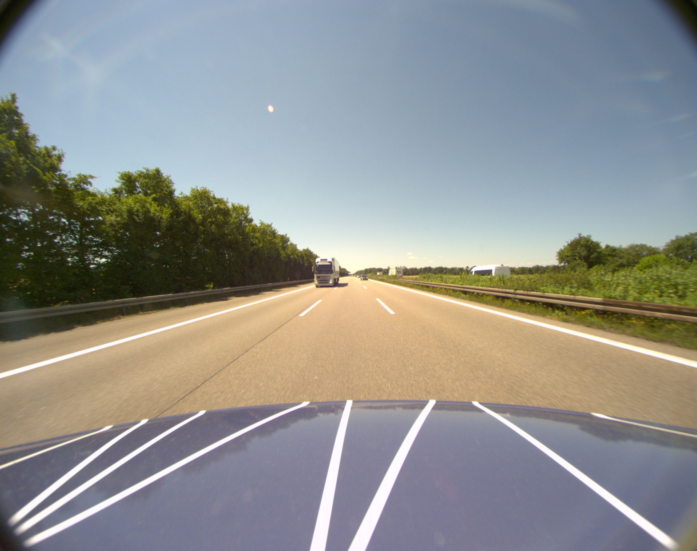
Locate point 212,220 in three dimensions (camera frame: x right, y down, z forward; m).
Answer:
(-12.35, -5.18, 21.94)

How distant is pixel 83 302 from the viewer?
11.4 m

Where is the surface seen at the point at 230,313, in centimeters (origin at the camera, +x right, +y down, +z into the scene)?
(-548, 163, 1127)

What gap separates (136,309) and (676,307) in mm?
20352

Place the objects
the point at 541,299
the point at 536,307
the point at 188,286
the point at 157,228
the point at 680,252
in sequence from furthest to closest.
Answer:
the point at 680,252 > the point at 188,286 > the point at 157,228 > the point at 536,307 > the point at 541,299

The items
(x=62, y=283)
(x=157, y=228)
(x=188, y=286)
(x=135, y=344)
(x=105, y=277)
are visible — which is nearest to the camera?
(x=135, y=344)

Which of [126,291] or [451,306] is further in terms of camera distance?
[126,291]

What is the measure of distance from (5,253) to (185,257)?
9.51 meters

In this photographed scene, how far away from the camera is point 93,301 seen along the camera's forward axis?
38.5 feet

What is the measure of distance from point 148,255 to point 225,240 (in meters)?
8.34

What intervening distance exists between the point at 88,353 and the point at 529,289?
1415 centimetres

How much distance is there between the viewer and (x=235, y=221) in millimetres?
26605

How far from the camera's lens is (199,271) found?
2032 centimetres

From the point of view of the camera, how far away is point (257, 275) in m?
31.9

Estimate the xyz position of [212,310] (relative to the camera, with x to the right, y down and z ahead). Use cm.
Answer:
(-705, 167, 1259)

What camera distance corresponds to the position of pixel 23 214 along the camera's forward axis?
10.3 meters

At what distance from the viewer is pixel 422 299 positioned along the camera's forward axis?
48.5ft

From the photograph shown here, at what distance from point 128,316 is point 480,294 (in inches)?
712

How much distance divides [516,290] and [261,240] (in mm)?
29289

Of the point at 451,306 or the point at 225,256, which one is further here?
the point at 225,256

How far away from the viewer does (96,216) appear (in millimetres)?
12033

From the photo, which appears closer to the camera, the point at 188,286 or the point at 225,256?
the point at 188,286

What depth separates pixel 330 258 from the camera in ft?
110
